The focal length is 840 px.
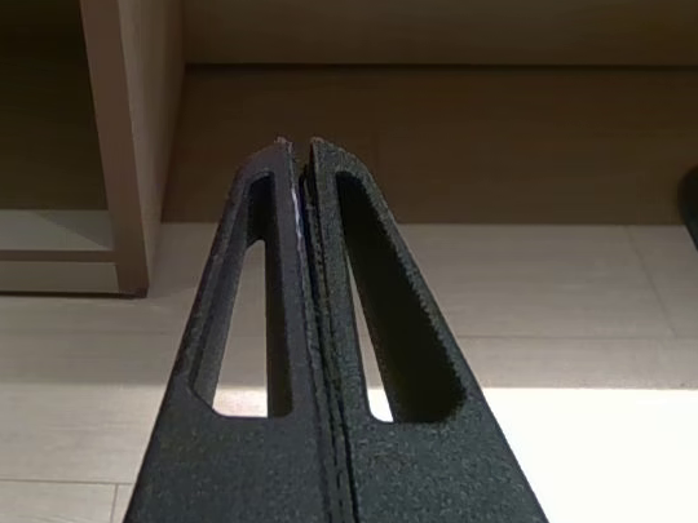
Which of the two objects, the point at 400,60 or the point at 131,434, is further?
the point at 400,60

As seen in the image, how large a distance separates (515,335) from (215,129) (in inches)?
20.89

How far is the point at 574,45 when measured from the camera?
1.393 meters

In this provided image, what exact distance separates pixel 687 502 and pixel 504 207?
0.435m

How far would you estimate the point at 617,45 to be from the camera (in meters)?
1.400

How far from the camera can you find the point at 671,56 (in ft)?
4.669

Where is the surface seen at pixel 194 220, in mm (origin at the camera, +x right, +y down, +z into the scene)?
(-205, -56, 1099)

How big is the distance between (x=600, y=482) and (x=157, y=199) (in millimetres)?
578

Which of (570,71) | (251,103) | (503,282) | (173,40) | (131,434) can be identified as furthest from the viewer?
(570,71)

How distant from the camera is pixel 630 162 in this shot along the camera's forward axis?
1.255 meters

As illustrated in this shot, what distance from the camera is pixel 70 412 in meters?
0.884

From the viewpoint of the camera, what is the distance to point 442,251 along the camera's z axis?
1099 millimetres

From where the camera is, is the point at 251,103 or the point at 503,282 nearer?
the point at 503,282

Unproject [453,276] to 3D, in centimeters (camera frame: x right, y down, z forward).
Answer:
(12.3, 1.6, 106.6)

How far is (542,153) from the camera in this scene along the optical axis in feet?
4.123

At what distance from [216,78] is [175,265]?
1.395ft

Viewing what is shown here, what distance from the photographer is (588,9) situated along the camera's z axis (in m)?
1.352

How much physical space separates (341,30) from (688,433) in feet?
2.513

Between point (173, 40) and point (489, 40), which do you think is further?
point (489, 40)

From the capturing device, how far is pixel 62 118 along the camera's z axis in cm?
112.3

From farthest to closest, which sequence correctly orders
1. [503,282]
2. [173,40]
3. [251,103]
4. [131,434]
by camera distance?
[251,103] → [173,40] → [503,282] → [131,434]

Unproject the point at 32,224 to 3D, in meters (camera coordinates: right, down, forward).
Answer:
(-0.379, -0.045, 0.971)

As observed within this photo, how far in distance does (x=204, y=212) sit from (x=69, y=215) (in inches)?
7.54
